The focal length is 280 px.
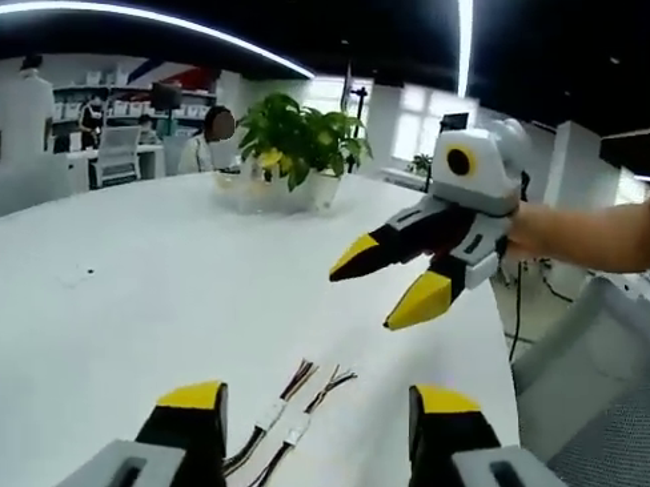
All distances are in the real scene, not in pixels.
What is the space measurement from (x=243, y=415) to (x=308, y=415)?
0.056m

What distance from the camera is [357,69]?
5096mm

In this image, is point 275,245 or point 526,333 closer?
point 275,245

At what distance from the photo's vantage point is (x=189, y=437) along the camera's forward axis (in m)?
0.061

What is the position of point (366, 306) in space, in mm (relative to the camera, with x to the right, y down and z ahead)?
(60, 90, 394)

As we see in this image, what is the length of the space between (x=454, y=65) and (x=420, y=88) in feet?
4.555

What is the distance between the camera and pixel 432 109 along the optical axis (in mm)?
5014

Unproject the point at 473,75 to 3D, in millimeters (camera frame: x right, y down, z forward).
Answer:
(2535, -2922, 3694)

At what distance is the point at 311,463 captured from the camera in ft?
0.540

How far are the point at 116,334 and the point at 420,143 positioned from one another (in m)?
5.889

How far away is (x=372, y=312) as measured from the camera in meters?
0.382

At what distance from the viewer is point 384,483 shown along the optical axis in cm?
15.1

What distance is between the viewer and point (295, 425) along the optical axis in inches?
7.77

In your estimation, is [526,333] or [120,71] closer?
[526,333]

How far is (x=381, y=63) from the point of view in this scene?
4.480 metres

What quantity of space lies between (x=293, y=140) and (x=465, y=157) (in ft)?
1.839
